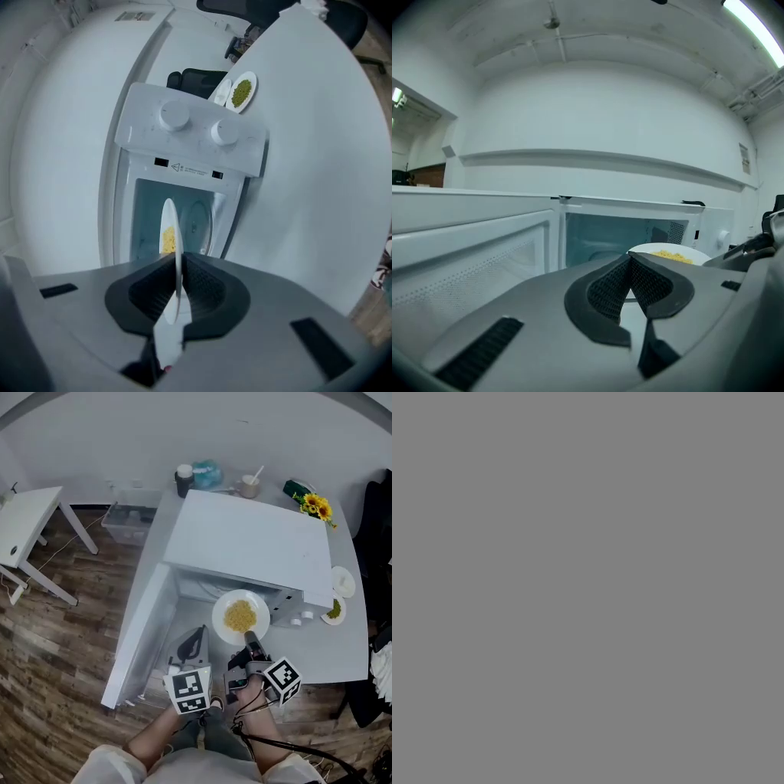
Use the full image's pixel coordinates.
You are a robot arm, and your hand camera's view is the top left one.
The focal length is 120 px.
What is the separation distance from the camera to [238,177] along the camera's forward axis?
0.23 meters

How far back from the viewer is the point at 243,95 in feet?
0.88

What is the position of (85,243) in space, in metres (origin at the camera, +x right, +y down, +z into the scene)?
(-1.190, 0.531, 0.876)

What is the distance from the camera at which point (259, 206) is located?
213 millimetres

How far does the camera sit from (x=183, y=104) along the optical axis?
0.13 metres

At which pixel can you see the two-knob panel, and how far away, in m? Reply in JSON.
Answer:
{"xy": [194, 126], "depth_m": 0.146}

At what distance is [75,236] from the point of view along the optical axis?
825mm

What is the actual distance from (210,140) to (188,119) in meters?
0.04

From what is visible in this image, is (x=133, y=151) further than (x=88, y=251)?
No

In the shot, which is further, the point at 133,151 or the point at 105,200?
the point at 105,200

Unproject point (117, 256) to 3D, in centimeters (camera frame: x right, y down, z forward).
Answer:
(-14.9, 11.9, 17.9)

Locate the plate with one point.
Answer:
[171, 229]

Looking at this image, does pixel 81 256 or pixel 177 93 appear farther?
pixel 81 256

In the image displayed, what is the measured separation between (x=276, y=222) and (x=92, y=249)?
5.158ft

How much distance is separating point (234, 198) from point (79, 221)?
4.684ft

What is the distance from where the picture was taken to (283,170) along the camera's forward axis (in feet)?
0.57

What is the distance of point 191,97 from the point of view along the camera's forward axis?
135mm

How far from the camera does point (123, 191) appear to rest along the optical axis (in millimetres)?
165
